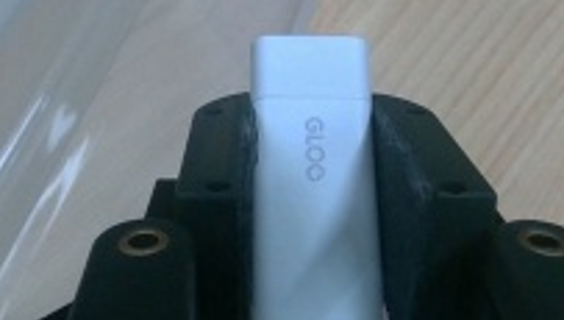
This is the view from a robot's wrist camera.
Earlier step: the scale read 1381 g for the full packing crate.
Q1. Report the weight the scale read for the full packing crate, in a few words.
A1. 1381 g

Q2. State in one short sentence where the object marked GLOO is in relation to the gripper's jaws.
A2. The object marked GLOO is between the gripper's two jaws.

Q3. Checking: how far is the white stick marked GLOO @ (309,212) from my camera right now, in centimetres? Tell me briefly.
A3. Maybe 9.4 centimeters.

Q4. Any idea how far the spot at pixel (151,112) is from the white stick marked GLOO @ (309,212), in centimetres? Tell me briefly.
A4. About 13.5 centimeters, straight-line.

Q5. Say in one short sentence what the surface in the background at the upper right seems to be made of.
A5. It seems to be made of wood.

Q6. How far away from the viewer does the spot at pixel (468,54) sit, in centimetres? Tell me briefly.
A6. Estimated at 22.4 centimeters.

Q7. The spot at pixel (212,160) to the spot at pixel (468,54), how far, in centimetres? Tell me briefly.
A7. Looks like 16.4 centimeters.

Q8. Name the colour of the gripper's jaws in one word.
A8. Black

